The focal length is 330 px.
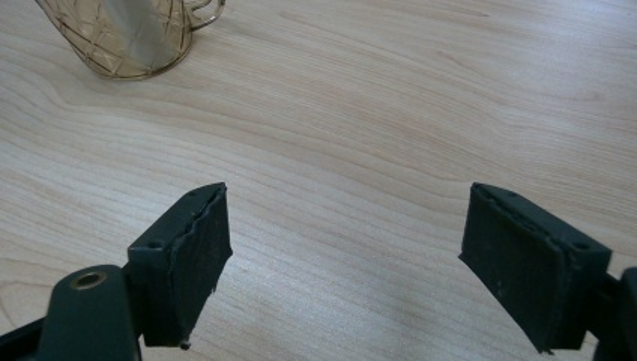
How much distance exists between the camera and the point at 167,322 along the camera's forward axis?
0.065 metres

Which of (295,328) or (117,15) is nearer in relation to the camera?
(295,328)

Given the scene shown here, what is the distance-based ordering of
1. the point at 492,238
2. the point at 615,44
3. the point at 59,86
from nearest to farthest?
the point at 492,238, the point at 59,86, the point at 615,44

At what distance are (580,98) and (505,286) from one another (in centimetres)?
17.3

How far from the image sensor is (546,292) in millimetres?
67

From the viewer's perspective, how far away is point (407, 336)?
0.124 m

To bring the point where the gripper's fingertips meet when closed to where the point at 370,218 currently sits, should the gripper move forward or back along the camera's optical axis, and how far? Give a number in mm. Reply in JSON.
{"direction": "forward", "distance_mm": 38}

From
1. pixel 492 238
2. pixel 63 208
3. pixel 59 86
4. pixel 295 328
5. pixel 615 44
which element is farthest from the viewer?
pixel 615 44

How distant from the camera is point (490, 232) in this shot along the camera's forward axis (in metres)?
0.083

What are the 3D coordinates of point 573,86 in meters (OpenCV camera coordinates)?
(0.155, -0.058, 0.196)

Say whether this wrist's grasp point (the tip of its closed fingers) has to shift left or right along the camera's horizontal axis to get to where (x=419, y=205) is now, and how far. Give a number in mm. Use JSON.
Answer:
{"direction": "right", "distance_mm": 39}

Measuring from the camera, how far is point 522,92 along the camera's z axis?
0.193m

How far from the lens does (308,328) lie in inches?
4.95

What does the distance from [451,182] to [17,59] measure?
0.277 meters

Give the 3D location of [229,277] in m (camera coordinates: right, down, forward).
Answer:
(-0.037, 0.040, 0.136)

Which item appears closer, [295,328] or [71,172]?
[295,328]

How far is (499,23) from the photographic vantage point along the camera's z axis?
9.07 inches

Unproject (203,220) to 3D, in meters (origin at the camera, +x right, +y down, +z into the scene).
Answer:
(-0.027, 0.009, 0.077)

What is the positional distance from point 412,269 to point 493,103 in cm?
11.6

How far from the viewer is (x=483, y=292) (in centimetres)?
13.3

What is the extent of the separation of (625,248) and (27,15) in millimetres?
388

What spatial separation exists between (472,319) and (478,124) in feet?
0.345

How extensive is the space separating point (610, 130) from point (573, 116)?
1.9 cm

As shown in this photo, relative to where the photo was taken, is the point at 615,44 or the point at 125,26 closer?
the point at 125,26

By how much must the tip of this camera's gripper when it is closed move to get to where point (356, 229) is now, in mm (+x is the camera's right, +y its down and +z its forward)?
(9, 13, 35)

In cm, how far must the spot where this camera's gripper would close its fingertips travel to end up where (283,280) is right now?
4.6

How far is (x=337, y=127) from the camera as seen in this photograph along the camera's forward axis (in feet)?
0.588
